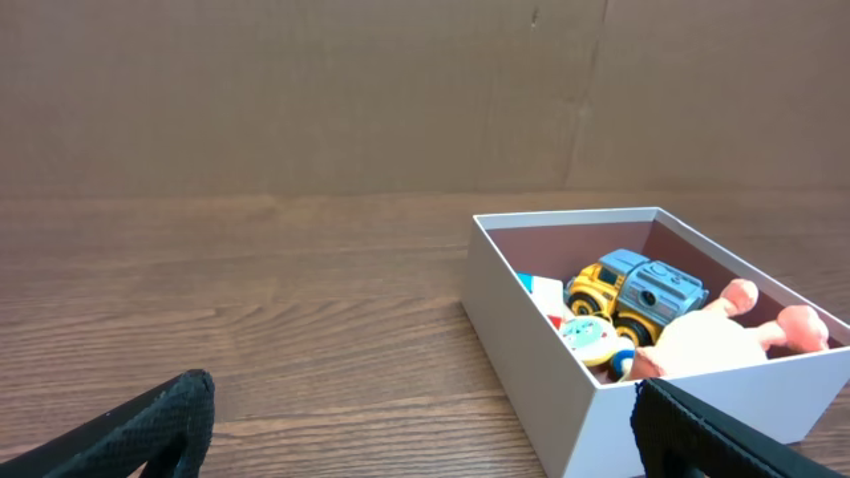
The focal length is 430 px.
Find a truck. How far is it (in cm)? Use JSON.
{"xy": [630, 290], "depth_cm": 34.4}
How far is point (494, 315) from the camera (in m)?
0.33
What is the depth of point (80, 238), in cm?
45.6
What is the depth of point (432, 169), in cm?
61.3
